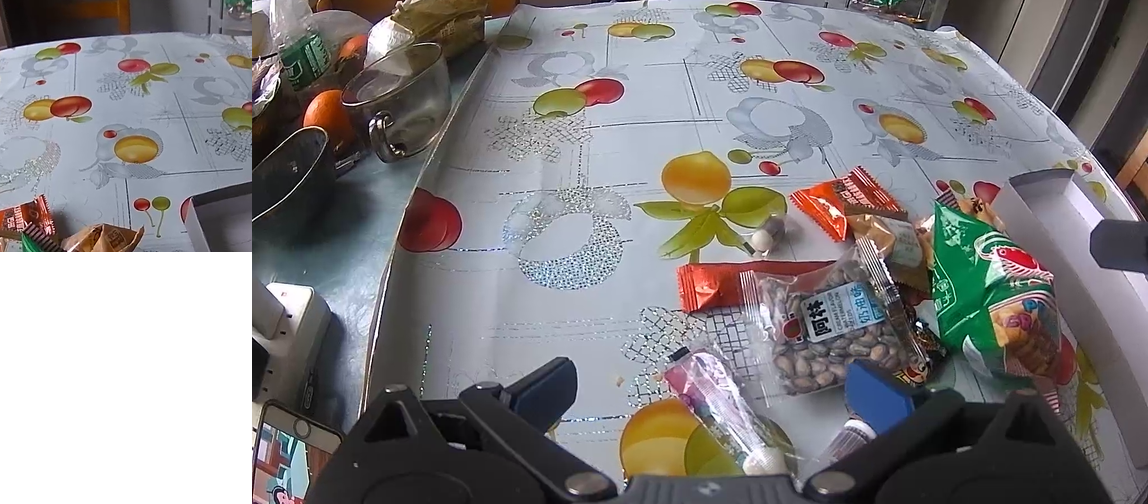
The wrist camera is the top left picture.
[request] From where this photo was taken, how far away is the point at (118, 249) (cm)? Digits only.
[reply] 25.6
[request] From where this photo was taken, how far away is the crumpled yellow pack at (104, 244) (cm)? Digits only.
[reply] 25.2
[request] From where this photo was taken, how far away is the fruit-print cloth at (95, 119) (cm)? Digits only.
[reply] 47.5
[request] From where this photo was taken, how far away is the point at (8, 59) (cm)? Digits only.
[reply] 66.1
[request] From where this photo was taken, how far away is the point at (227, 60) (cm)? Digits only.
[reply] 62.4
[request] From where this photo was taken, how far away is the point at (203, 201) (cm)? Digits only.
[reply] 30.9
